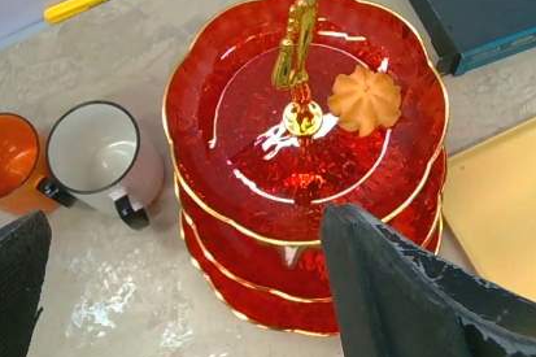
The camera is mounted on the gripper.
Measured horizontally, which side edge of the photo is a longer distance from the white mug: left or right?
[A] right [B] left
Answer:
A
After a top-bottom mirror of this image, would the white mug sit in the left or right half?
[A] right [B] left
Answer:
B
